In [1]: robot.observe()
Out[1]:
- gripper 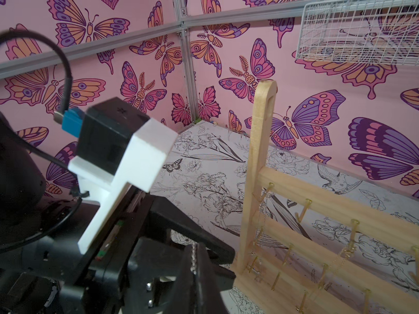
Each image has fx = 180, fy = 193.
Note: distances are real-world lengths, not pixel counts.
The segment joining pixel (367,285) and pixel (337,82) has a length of 46.1 cm.
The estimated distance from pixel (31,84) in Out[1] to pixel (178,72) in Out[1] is 52.7 cm.
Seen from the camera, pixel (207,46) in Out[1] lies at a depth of 70.6 cm.
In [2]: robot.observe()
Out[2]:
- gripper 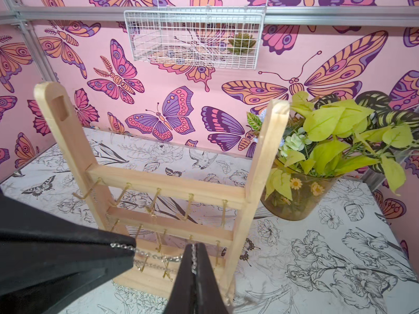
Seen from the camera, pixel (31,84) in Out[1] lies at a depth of 44.1 cm.
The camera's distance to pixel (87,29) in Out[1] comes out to 49.5 cm.
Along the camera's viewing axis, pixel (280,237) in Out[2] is 45.6 cm out.
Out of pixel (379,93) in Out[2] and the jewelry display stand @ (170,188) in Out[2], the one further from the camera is pixel (379,93) in Out[2].
